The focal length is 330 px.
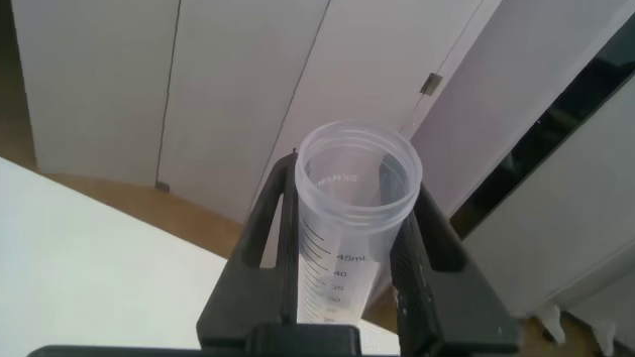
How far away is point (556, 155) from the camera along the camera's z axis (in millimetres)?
1109

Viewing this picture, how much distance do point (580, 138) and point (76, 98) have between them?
164.9cm

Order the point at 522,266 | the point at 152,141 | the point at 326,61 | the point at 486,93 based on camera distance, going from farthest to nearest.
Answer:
the point at 522,266, the point at 152,141, the point at 326,61, the point at 486,93

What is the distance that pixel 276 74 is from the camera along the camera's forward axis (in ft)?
3.263

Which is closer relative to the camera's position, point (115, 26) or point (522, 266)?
point (115, 26)

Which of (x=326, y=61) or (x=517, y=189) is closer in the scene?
(x=326, y=61)

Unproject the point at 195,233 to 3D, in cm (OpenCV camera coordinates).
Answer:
(-46.7, 21.0, 124.4)

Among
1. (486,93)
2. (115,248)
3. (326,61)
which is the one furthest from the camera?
(326,61)

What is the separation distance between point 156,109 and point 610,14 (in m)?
1.226

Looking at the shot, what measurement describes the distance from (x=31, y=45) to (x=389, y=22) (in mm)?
1019

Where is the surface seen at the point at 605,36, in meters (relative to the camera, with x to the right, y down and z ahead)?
(0.565, -0.279, 0.646)

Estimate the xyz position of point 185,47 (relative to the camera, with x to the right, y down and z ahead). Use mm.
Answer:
(-405, -401, 997)

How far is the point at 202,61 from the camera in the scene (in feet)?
3.314

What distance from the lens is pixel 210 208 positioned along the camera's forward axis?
136.7 centimetres

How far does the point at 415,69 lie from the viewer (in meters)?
0.672

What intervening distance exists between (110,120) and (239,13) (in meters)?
0.601

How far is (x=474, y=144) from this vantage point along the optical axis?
2.789 feet

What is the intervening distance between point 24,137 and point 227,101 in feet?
3.062

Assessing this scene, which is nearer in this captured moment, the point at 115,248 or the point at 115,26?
the point at 115,248

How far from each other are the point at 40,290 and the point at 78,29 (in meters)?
0.962

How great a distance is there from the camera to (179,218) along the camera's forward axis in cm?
126.8

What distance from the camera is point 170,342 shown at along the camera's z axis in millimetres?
280

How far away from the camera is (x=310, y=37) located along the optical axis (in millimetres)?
920
